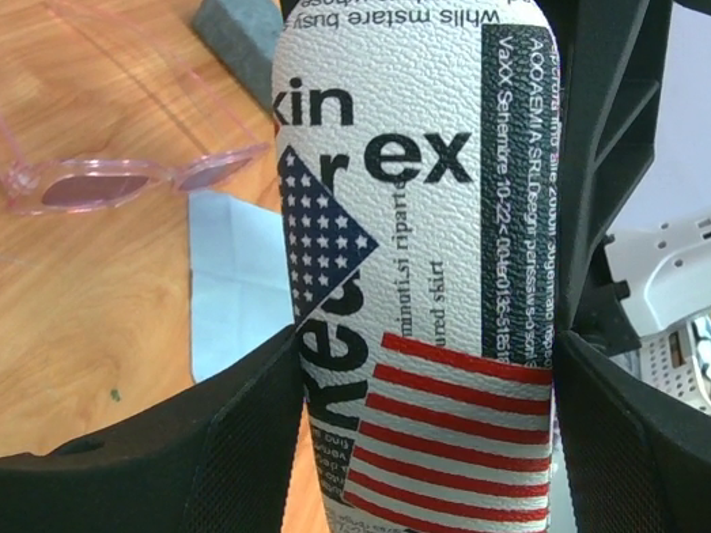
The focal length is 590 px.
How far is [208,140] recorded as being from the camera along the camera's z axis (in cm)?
41.0

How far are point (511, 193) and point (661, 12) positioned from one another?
67 mm

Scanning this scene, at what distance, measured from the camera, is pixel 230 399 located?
0.098 metres

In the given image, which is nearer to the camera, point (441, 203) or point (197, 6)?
point (441, 203)

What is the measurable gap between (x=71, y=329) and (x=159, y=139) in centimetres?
14.3

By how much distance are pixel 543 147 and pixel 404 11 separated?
0.114 feet

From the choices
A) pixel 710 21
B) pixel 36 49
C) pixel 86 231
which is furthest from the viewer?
pixel 710 21

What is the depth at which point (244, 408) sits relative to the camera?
98mm

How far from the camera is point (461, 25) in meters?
0.103

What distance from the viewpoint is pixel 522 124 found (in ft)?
0.343

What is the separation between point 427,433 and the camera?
12.3cm

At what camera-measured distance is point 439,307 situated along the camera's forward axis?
0.113 meters

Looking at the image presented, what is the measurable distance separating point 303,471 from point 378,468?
0.716ft

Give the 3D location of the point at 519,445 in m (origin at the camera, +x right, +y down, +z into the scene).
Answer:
(0.035, 0.038, 0.123)

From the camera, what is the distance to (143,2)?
0.434m

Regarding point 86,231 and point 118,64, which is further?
point 118,64

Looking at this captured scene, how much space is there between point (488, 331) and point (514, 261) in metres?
0.015

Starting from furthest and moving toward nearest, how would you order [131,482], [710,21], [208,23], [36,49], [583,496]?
[710,21] > [208,23] > [36,49] > [583,496] > [131,482]

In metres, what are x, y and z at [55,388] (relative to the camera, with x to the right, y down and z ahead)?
(-0.129, 0.053, 0.271)

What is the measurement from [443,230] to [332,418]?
4.9 centimetres

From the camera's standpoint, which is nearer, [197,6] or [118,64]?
[118,64]

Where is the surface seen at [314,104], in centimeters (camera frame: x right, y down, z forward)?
(-0.7, -3.0, 11.0)

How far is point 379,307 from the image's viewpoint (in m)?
0.115
